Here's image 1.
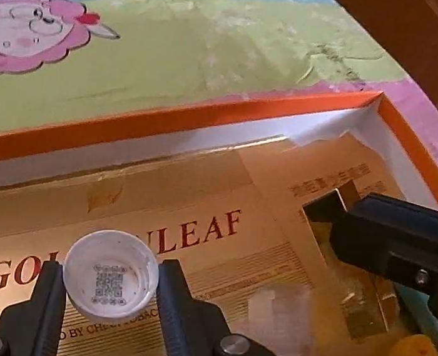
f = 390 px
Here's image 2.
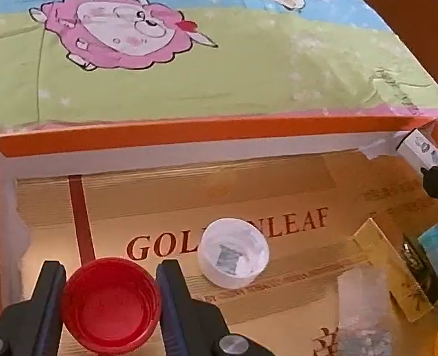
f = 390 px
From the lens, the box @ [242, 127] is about nineteen centimetres away.
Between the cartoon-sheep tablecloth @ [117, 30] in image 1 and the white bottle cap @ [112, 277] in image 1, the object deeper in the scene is the cartoon-sheep tablecloth.
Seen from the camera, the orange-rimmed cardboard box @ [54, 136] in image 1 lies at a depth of fourteen centimetres.
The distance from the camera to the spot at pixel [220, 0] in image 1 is thirty-two centimetres.
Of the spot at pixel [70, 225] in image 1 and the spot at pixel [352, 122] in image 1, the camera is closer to the spot at pixel [70, 225] in image 1.
